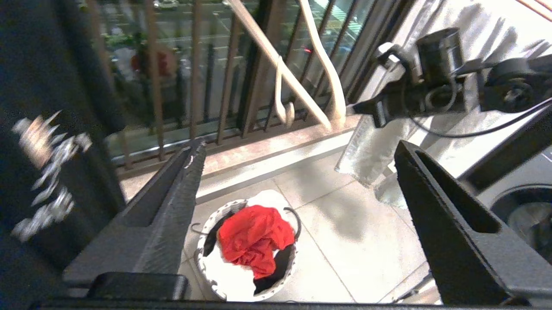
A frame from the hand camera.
proximity winner the point at x=448, y=38 vs the point at x=302, y=32: point at x=448, y=38
the point at x=302, y=32 distance from the point at x=448, y=38 (centimeters): 82.0
the point at x=286, y=54 z-depth (centimeters): 117.3
